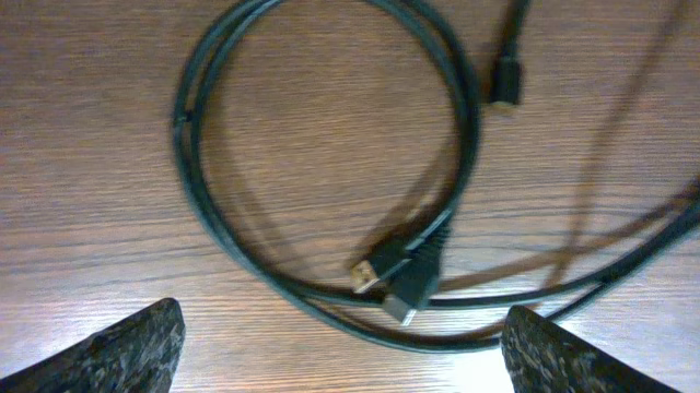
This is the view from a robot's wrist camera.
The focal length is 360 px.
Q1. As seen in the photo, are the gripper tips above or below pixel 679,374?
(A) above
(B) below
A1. (A) above

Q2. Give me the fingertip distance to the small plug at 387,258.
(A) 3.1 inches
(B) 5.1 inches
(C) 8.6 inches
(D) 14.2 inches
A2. (A) 3.1 inches

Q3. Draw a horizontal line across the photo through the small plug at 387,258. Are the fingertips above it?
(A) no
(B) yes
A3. (A) no

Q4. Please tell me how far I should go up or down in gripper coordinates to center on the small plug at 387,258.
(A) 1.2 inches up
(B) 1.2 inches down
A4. (B) 1.2 inches down

